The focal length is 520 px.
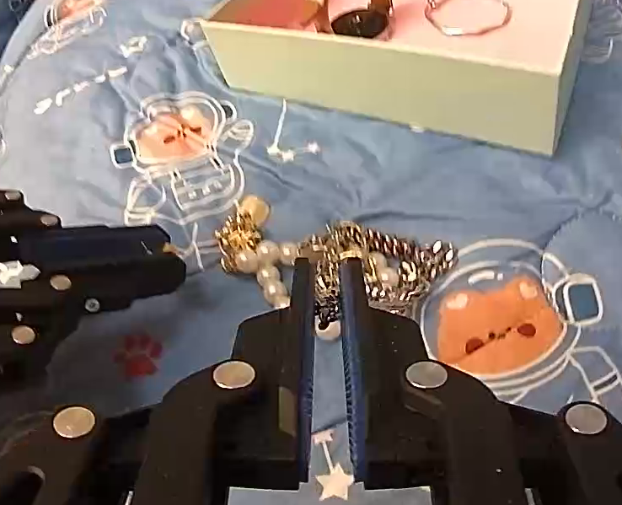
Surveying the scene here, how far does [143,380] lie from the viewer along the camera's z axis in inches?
7.74

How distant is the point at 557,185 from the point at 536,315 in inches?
2.45

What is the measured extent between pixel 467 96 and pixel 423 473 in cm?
17.9

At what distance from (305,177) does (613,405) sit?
168 millimetres

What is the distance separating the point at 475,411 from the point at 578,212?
0.158m

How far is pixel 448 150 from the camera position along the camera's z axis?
234 millimetres

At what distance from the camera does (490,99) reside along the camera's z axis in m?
0.207

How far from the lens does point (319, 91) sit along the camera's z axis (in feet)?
0.858

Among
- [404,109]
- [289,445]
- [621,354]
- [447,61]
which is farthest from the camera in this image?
[404,109]

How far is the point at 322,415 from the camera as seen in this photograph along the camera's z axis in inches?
7.17

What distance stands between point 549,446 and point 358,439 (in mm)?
30

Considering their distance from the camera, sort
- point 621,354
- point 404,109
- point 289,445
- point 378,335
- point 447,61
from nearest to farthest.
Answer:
1. point 289,445
2. point 378,335
3. point 621,354
4. point 447,61
5. point 404,109

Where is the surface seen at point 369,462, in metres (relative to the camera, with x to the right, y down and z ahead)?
(0.009, 0.033, 0.075)

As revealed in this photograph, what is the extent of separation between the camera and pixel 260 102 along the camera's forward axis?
0.286 meters

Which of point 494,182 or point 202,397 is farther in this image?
point 494,182

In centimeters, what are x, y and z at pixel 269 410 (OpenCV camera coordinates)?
(-0.7, 2.6, 8.2)

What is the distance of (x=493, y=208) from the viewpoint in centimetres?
21.1

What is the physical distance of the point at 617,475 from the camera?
5.9 centimetres

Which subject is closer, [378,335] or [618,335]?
[378,335]

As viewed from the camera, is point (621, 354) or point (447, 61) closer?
point (621, 354)

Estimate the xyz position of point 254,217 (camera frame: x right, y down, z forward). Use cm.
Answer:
(-2.6, -1.6, 23.6)

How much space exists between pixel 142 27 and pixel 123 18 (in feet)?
0.091

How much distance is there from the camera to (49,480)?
6.2 cm
